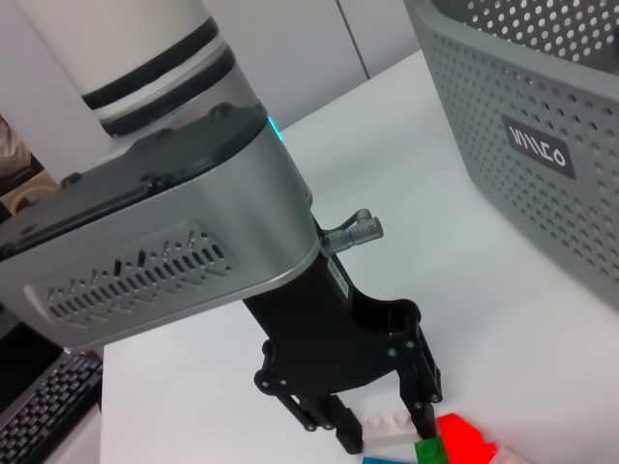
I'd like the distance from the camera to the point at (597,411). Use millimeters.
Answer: 286
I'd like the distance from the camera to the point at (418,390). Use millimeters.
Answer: 278
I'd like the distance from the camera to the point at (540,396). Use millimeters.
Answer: 305
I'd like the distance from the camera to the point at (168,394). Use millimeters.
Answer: 436
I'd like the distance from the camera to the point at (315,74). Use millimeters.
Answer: 713
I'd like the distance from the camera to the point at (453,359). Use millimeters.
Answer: 346
